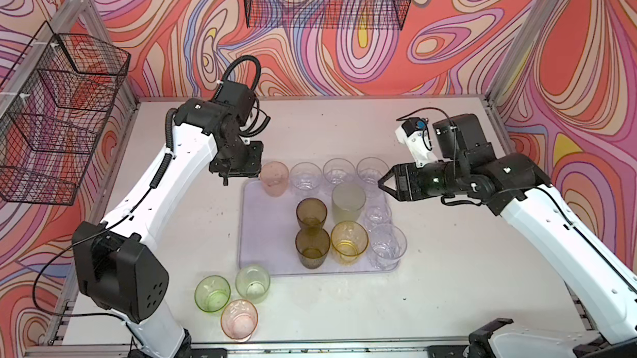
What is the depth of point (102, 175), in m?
1.092
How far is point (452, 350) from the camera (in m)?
0.767
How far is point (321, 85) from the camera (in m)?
1.248
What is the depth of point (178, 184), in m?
0.509
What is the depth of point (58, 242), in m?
0.886
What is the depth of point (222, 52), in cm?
114.2
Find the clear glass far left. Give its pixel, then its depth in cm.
(337, 170), 99.9 cm
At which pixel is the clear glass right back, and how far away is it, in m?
(368, 170), 0.986 m
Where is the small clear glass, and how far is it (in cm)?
(378, 214), 93.1 cm
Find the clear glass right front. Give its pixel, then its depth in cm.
(388, 244), 91.5 cm
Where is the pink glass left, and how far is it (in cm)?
(239, 319), 81.0 cm
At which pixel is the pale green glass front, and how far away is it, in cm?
(349, 198), 87.5 cm
